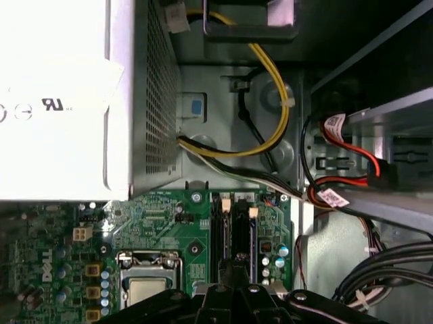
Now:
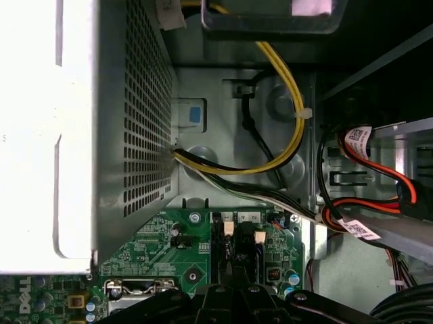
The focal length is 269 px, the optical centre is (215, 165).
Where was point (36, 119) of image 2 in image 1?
[92, 96]
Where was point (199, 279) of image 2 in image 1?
[200, 251]
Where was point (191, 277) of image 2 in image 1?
[193, 250]
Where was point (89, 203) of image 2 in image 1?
[128, 153]
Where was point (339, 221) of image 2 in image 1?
[319, 194]
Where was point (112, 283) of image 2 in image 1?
[124, 255]
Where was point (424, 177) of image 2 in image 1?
[399, 162]
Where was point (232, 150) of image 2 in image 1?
[229, 138]
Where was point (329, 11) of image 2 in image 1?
[291, 23]
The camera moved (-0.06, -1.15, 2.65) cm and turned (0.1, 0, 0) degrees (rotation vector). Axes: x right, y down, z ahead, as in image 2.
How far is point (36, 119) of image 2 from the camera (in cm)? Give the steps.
Match in image 1: (92, 96)
Lens distortion: small
Without the rotation = (92, 96) rotated by (-0.1, 0, 0) degrees = (92, 97)
Shift in x = 92 - 36 = 56 px
Pixels from centre = 92 - 215 = -123 px
Depth = (focal length × move right - pixels from centre × move ahead) / shift = (269 × (-0.06) - (-123) × 2.65) / 56 = (-16.14 - (-325.95)) / 56 = 309.81 / 56 = 5.5 cm
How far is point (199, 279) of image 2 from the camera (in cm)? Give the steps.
Match in image 1: (200, 251)
Lens distortion: small
Without the rotation = (200, 251) rotated by (-0.1, 0, 0) degrees = (200, 252)
Shift in y = 252 - 279 = -27 px
Pixels from centre = 252 - 165 = 87 px
Depth = (focal length × move down - pixels from centre × move ahead) / shift = (269 × (-1.15) - 87 × 2.65) / (-27) = (-309.35 - 230.55) / (-27) = -539.9 / (-27) = 20.0 cm
